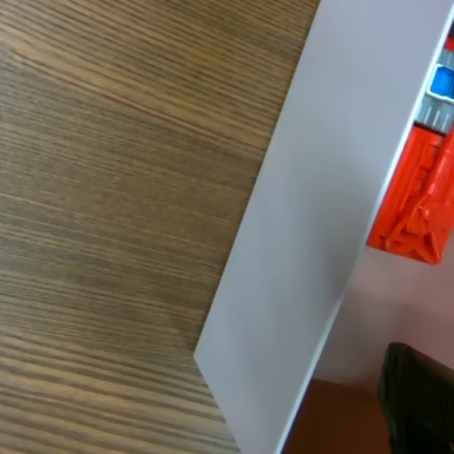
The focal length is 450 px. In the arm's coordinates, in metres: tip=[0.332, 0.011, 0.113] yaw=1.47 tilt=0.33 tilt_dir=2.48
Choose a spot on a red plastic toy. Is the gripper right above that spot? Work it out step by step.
Red plastic toy: at (435, 172)
Where the gripper would land: (117, 230)
Error right in the image ≈ 0.110 m
Error up in the image ≈ 0.034 m
Image right, in the arm's axes = (cos(yaw), sin(yaw)) = (cos(1.47), sin(1.47)) = (0.101, 0.995)
Image up, in the arm's axes = (-sin(yaw), cos(yaw)) = (-0.995, 0.101)
Move = error right × image right + error up × image up = 0.110 × (0.101, 0.995) + 0.034 × (-0.995, 0.101) = (-0.023, 0.113) m
Goal = tip + move = (0.332, 0.011) + (-0.023, 0.113) = (0.309, 0.124) m
Distance to move = √((-0.023)² + 0.113²) = 0.115 m
Lined up (within 0.02 m)? 0.115 ≥ 0.02, so no
